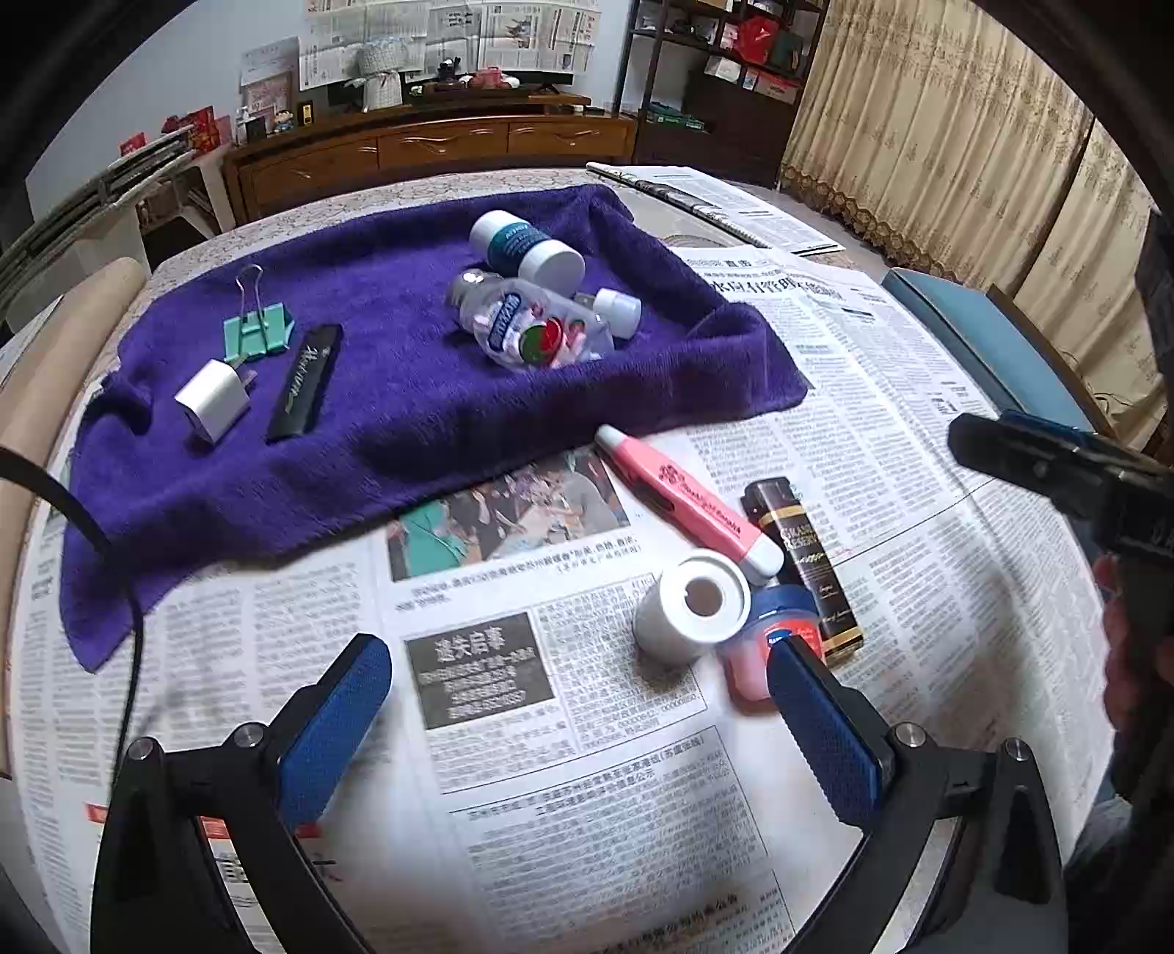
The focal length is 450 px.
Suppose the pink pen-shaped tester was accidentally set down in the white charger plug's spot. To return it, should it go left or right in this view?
Right
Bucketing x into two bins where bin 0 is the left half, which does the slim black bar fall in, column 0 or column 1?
Column 0
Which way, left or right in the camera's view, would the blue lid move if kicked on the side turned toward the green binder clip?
Right
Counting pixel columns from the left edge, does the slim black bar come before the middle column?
Yes
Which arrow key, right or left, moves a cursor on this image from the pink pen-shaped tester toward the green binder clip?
Left
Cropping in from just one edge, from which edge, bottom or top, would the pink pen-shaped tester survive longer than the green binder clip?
Top
